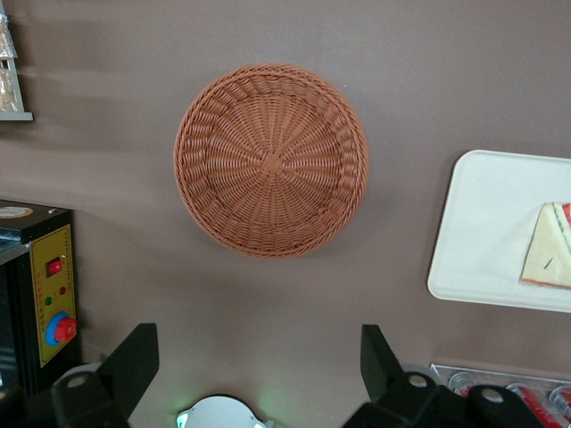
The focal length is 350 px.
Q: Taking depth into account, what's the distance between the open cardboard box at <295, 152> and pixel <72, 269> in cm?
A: I don't see the open cardboard box anywhere in the frame.
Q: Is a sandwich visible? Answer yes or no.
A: Yes.
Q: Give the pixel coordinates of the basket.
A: <272, 161>
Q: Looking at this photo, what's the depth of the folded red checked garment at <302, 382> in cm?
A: There isn't a folded red checked garment in this view.
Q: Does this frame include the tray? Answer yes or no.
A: Yes.
